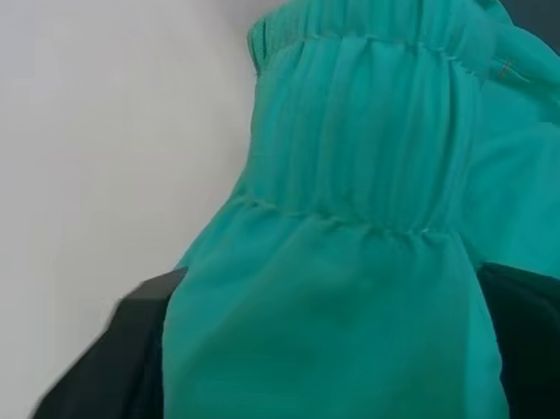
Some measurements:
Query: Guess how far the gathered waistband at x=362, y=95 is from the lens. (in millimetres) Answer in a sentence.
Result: The depth of the gathered waistband at x=362, y=95 is 76mm.
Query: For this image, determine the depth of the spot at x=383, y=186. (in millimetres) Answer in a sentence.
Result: The distance between the lens and the spot at x=383, y=186 is 74mm.
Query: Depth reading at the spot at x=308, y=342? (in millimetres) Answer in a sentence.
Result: Looking through the camera, the spot at x=308, y=342 is about 66mm away.
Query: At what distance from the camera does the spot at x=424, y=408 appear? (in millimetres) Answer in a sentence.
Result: The spot at x=424, y=408 lies at roughly 64mm from the camera.
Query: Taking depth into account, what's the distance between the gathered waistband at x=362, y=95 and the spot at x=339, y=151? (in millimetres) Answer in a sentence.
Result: The 3D distance between the gathered waistband at x=362, y=95 and the spot at x=339, y=151 comes to 9mm.
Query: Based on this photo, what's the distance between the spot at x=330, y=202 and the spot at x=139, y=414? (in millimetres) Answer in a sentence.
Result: The distance separating the spot at x=330, y=202 and the spot at x=139, y=414 is roughly 36mm.
